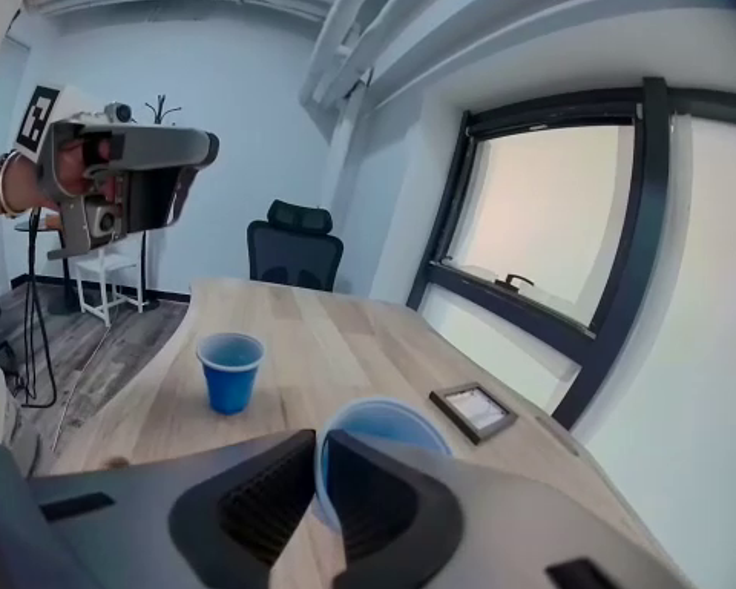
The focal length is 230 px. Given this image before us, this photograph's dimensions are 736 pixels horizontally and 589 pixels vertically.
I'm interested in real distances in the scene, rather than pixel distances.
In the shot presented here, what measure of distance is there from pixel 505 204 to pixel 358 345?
0.985m

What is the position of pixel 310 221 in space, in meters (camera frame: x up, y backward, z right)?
(0.415, -1.250, -0.313)

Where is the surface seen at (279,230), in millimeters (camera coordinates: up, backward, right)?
(350, -1162, -462)

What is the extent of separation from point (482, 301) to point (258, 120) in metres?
2.121

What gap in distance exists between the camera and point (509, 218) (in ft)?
3.212

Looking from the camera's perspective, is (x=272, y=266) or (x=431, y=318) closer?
(x=272, y=266)

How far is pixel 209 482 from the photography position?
0.047 metres

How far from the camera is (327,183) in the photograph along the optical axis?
1590mm

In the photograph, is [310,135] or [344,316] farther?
[310,135]

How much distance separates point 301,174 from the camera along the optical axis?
6.202ft

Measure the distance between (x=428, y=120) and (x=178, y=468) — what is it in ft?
4.705

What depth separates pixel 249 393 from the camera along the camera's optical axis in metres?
0.225

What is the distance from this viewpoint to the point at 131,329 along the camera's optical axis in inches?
44.70

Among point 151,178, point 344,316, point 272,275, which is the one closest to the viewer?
point 151,178

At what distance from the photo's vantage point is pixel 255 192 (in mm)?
1772

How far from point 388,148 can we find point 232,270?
1.647m

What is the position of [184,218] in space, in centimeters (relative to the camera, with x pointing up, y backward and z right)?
(69.7, -156.3, -153.4)

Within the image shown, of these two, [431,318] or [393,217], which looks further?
[431,318]

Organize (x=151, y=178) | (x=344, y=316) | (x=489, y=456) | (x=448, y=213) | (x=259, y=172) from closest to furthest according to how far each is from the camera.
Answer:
(x=151, y=178)
(x=489, y=456)
(x=344, y=316)
(x=448, y=213)
(x=259, y=172)

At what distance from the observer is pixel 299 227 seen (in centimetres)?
122.8

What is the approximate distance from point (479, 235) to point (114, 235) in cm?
129.0

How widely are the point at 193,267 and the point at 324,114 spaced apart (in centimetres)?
183.4

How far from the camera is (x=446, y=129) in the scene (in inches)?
43.72
